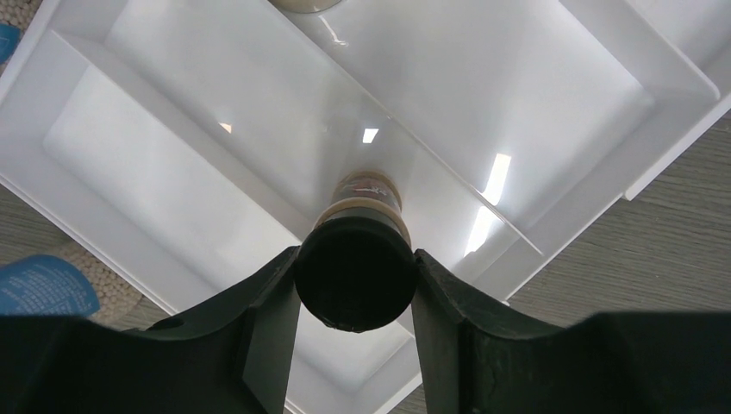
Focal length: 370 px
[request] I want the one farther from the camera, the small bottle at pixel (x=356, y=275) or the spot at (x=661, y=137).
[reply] The spot at (x=661, y=137)
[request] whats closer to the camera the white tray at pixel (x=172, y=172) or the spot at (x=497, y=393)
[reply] The spot at (x=497, y=393)
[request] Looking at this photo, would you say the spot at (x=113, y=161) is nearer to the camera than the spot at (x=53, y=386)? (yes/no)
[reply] No
